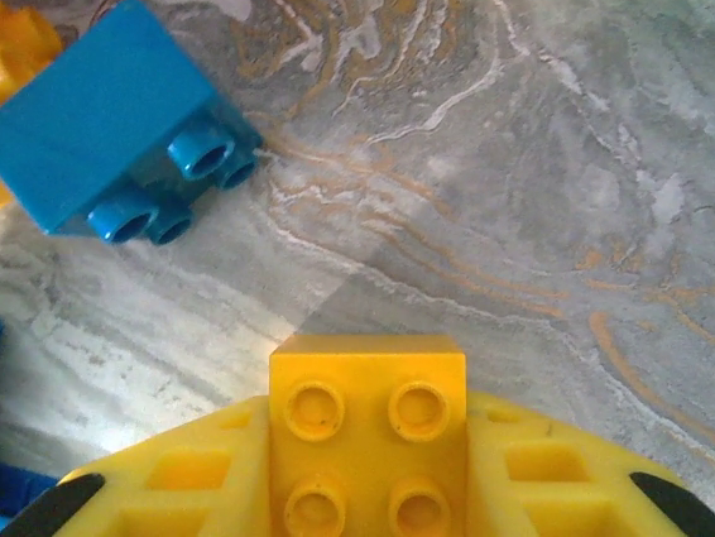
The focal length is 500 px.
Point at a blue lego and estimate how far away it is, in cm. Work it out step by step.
Location: (114, 140)
Opposite edges: (33, 219), (203, 73)
Size in the image = √((203 − 33)² + (219 − 73)²) = 224 px
Physical size ≈ 3.2 cm
Distance from the camera = focal length × physical size / size in the image = 500 × 3.2 / 224 = 7.1 cm
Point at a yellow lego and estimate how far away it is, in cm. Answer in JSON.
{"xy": [365, 367], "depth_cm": 7.5}
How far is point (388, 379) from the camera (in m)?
0.075
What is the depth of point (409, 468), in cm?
7.4
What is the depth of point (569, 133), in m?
0.098
